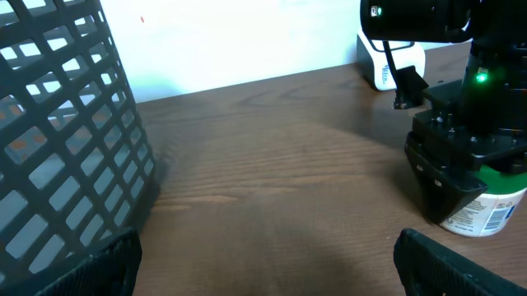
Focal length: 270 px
**Question:** How far apart are the fingertips and the green-lidded white jar in millimetres? Leave out the unit.
**Answer:** 221

